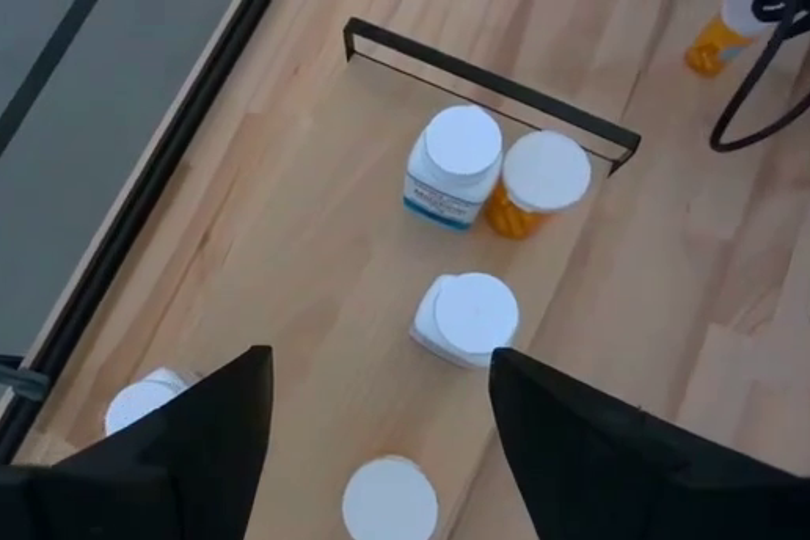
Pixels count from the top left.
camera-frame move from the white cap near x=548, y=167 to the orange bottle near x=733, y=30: 0.236 m to the right, 0.163 m up and 0.175 m forward
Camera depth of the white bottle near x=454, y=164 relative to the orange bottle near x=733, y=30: closer.
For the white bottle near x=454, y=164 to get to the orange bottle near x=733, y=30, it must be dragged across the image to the right.
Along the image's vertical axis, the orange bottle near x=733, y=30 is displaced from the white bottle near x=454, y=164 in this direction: up.
